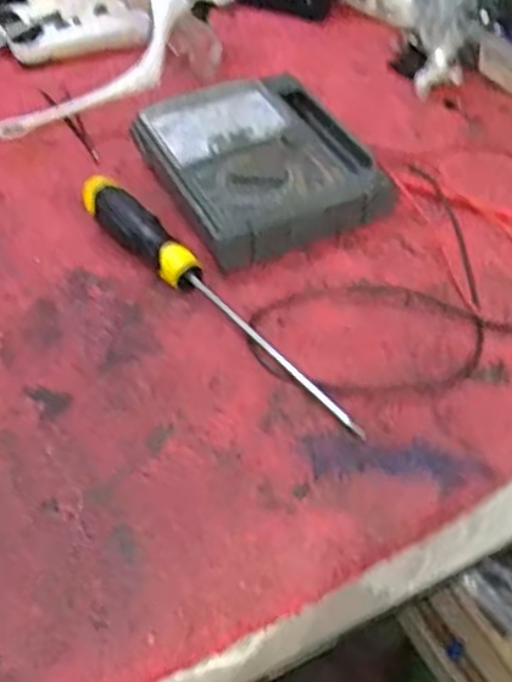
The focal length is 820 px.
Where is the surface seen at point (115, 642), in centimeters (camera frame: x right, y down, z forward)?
(-5.9, 12.6, 33.3)

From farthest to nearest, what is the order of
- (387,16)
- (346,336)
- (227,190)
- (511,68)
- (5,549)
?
(387,16) → (511,68) → (227,190) → (346,336) → (5,549)

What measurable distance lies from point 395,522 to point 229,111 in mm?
311

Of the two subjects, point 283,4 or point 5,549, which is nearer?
point 5,549

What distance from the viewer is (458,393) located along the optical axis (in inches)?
16.61

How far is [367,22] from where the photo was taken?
0.718m

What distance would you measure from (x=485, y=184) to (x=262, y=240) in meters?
0.166

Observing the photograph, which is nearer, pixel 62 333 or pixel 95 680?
pixel 95 680

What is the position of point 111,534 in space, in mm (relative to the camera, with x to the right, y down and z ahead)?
(-67, 90, 372)

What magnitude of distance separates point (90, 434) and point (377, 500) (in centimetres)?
14.8

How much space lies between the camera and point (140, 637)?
33.5 cm

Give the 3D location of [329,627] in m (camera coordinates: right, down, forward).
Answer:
(0.038, 0.149, 0.412)

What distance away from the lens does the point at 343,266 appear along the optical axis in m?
0.502

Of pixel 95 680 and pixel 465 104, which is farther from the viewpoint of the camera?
pixel 465 104

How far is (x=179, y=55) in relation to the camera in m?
0.679

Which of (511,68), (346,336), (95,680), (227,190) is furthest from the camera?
(511,68)

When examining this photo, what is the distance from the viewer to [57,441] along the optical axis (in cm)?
41.4

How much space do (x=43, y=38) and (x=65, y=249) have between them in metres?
0.251

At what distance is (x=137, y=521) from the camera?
14.80 inches

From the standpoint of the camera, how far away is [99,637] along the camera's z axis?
335 mm

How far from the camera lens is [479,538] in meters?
0.433

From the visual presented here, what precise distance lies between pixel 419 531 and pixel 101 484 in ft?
0.505

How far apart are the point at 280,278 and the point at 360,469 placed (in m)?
0.146
